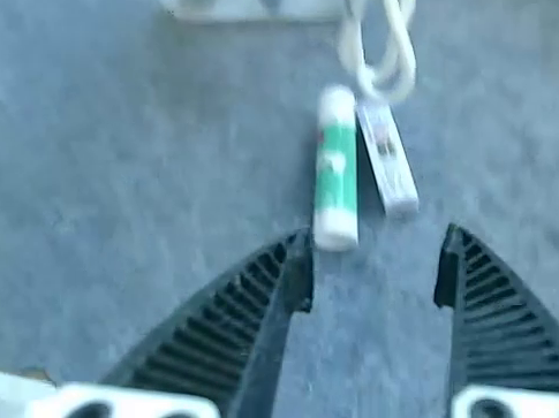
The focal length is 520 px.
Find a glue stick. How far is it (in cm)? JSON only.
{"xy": [337, 166], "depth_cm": 23.6}
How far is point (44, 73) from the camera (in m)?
0.31
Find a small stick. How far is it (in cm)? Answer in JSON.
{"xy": [386, 160], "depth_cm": 23.9}
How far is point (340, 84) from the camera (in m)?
0.28
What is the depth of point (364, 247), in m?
0.23
